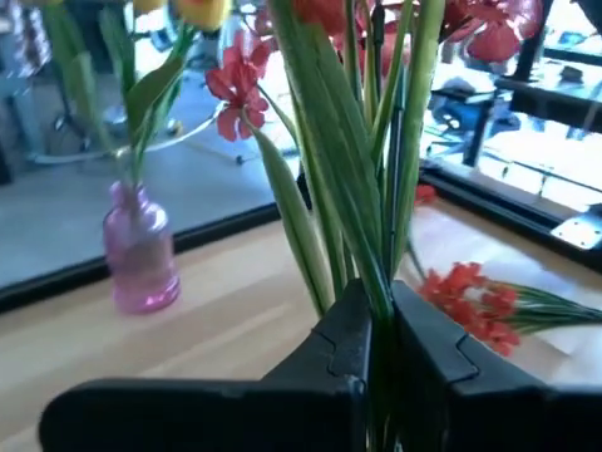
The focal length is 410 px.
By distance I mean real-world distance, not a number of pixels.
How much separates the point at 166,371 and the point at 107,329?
0.083 m

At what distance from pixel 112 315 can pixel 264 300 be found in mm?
156

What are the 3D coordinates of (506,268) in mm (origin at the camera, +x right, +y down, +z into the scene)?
(284, 58, 541)

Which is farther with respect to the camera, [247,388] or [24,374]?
[24,374]

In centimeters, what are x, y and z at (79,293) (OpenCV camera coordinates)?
(-23.8, 7.2, 45.1)

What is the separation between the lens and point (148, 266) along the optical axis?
395mm

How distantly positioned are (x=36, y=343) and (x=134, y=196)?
16.5 centimetres

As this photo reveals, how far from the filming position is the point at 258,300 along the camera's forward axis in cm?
46.1

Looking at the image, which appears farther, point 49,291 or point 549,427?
point 49,291

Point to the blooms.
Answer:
[491, 25]

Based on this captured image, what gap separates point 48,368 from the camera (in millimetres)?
365

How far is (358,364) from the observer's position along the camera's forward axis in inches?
2.46

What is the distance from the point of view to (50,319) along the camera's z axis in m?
0.414

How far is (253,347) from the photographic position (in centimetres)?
40.1

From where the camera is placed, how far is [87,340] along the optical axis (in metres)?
0.395

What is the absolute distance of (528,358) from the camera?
40.3 centimetres

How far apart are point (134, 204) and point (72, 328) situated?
142mm

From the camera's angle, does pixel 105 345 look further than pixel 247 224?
No
